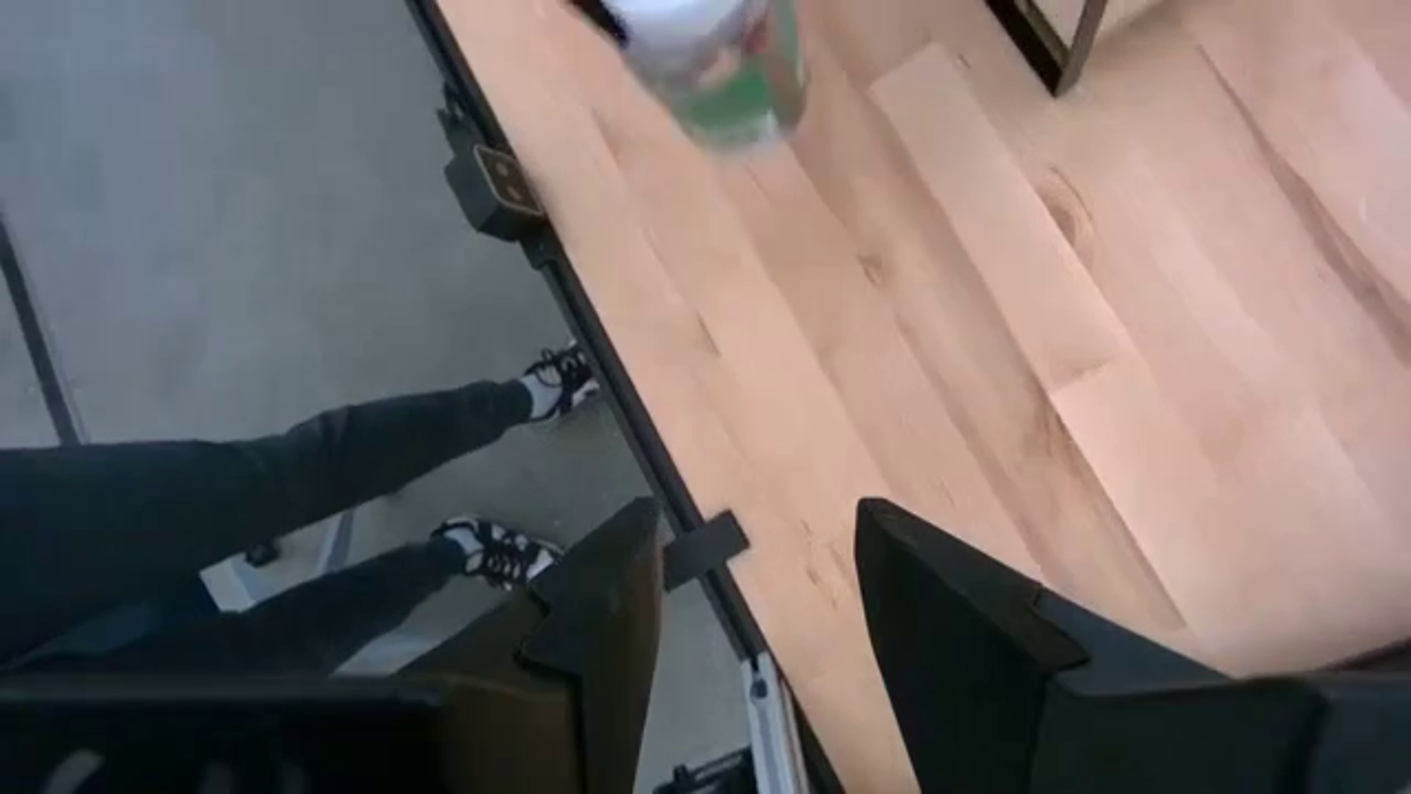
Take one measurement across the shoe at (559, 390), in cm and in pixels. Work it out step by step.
Actual size ≈ 12.1 cm
Edge pixels: (548, 352), (567, 413)
Size in the image = sqrt((567 - 548)^2 + (413 - 352)^2) = 64 px
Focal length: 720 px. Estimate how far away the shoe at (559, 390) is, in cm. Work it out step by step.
Depth = focal length * actual size / size in the image = 720 * 12.1 / 64 = 136.1 cm
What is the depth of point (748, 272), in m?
0.411
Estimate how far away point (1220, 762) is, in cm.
4.1
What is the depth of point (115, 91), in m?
1.778
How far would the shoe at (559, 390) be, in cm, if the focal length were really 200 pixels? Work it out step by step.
Depth = focal length * actual size / size in the image = 200 * 12.1 / 64 = 37.8 cm
